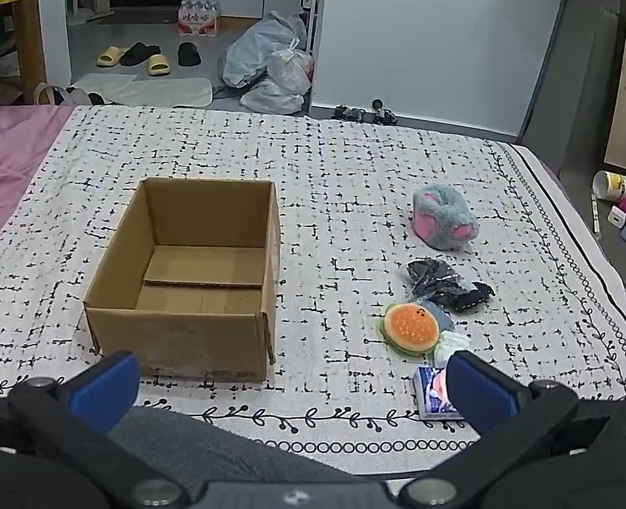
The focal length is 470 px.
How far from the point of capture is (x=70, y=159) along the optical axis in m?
0.682

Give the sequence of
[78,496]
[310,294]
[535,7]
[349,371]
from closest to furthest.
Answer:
1. [78,496]
2. [349,371]
3. [310,294]
4. [535,7]

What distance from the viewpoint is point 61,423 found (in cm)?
7.3

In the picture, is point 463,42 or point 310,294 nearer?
point 310,294

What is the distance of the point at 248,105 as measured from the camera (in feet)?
5.967

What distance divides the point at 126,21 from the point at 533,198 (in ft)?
9.502

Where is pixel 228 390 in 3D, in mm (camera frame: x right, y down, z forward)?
(-77, 125, 416)

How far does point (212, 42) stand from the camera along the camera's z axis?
7.892ft

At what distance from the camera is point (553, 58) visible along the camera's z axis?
5.090ft

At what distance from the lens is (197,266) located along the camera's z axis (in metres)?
0.526

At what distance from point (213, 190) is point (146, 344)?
7.80 inches

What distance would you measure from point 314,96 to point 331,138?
3.426 ft

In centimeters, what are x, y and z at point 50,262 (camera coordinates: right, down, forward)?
(-30.8, 1.1, 49.4)

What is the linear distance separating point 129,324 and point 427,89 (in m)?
1.662

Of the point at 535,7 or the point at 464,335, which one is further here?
the point at 535,7

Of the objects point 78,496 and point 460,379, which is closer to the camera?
point 78,496

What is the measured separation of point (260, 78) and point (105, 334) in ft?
5.539

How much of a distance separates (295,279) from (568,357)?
0.337 m

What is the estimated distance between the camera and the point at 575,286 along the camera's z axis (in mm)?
585

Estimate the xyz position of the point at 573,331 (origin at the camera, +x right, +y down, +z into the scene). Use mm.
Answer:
(328, 97, 522)

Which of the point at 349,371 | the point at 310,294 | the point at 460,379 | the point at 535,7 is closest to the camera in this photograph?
the point at 460,379

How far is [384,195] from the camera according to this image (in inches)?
27.30

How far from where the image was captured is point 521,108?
1769 millimetres
